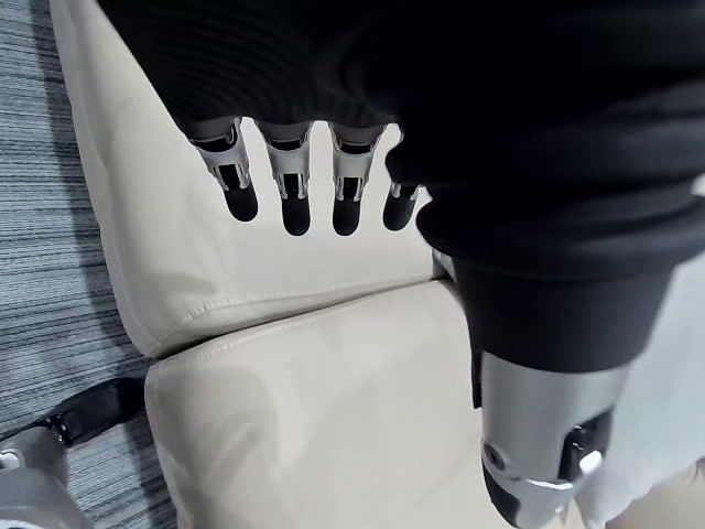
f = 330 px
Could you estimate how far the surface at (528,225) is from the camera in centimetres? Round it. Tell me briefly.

It's roughly 5 centimeters from the lens.

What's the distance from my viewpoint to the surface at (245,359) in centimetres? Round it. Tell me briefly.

The surface at (245,359) sits about 27 centimeters away.

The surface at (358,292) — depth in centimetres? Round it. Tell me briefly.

Around 32 centimeters.

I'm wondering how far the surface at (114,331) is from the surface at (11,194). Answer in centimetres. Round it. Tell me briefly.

Best guess: 26 centimeters.

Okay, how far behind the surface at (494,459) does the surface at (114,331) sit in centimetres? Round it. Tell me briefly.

Roughly 48 centimeters.

